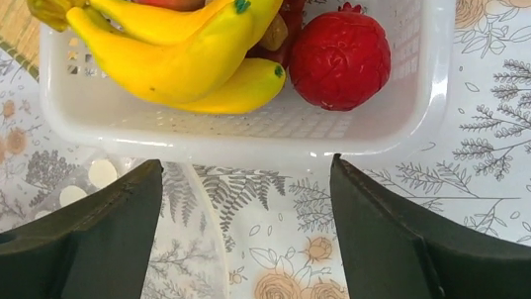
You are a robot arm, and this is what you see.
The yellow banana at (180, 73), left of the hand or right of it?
Left
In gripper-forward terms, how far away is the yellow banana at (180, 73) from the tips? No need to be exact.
8 centimetres
